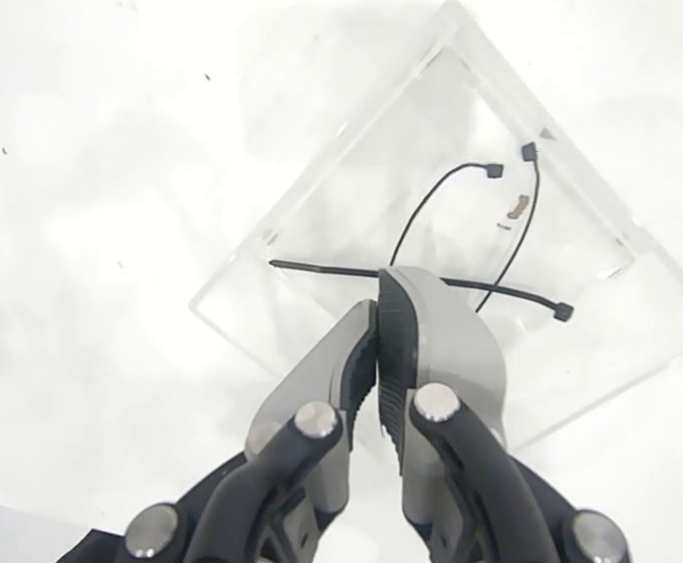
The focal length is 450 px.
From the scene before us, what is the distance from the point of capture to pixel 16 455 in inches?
8.91

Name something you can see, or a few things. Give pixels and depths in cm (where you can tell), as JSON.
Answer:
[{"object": "small brownish scrap", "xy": [517, 209], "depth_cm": 13.2}, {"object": "straight tie", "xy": [340, 271]}, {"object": "clear square tray", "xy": [341, 138]}, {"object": "looped tie", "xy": [436, 189]}]

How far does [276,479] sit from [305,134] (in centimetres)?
9.9

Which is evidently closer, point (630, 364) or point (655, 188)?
point (655, 188)

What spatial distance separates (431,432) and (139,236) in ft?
0.427

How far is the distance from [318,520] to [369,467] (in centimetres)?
10.9

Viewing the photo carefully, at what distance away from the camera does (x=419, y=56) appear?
12.1 cm

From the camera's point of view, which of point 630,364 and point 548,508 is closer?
point 548,508

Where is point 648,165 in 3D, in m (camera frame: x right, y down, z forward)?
(0.087, -0.033, 0.119)

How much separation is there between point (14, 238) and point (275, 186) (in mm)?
104

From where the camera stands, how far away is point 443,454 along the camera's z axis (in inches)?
2.84

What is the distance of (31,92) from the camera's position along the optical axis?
5.87 inches

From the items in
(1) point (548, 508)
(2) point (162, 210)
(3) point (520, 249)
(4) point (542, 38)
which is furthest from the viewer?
(2) point (162, 210)

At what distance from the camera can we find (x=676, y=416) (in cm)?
14.8

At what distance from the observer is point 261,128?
13.8cm

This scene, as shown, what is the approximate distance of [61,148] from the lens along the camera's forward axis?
0.155 metres

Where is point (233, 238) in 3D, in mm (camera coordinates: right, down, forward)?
(-36, -14, 155)

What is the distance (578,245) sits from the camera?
0.132 metres
